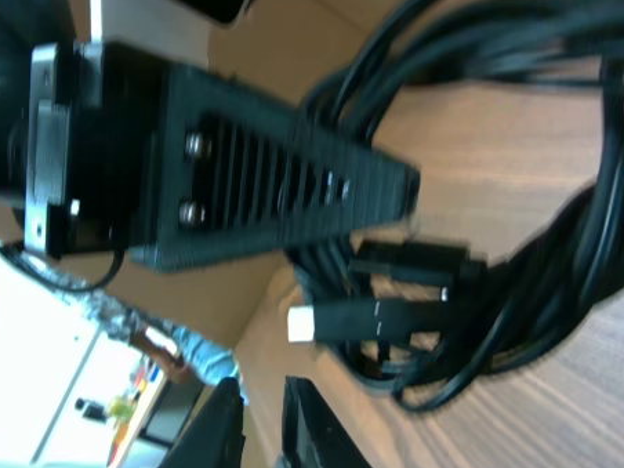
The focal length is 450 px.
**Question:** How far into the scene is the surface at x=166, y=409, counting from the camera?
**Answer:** 2035 mm

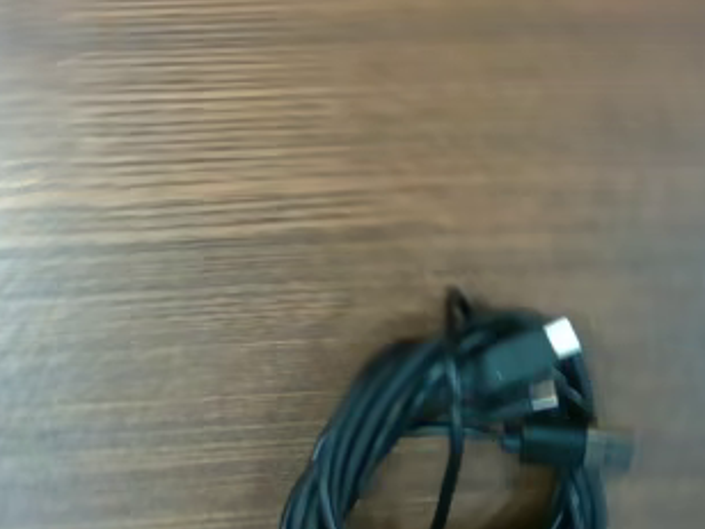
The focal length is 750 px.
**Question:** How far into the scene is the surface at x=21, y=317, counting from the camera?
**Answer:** 207 mm

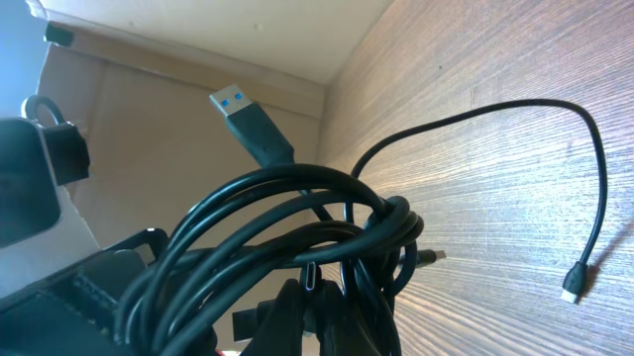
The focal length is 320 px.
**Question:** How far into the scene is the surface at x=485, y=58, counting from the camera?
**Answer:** 343 mm

